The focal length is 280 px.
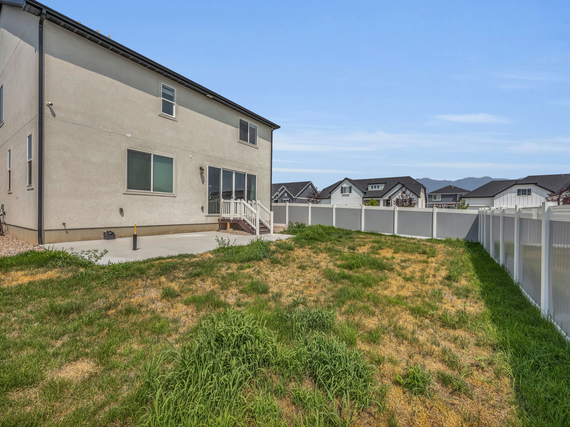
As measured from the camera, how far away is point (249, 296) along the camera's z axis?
14.7 feet

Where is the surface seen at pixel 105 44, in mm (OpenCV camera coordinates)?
(-6141, -5762, 9462)

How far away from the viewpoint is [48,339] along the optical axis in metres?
2.97

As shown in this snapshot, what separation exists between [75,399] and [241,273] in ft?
12.5

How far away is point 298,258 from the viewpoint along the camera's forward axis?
752 centimetres

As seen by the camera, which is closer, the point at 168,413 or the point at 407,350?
the point at 168,413

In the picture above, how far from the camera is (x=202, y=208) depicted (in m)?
12.8

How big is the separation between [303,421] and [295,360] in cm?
59

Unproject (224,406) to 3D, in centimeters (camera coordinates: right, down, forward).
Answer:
(-43, 138, 198)

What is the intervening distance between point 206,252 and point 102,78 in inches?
283

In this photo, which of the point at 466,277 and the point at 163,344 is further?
the point at 466,277

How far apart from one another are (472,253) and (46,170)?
13450 mm

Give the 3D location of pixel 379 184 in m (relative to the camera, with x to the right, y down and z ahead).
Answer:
(14.89, -4.54, 43.70)

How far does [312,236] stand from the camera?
37.4ft

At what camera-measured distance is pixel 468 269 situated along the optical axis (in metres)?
6.65

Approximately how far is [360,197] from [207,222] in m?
34.0

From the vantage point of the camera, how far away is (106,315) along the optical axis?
3.63 metres

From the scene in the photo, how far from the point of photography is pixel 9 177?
11.0m

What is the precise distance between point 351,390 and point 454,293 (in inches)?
146

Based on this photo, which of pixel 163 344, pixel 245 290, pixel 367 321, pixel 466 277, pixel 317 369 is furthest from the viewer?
pixel 466 277

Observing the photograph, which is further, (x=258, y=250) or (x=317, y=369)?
(x=258, y=250)

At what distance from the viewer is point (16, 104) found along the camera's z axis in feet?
33.1

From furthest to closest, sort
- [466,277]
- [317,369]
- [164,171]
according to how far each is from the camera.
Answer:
[164,171], [466,277], [317,369]
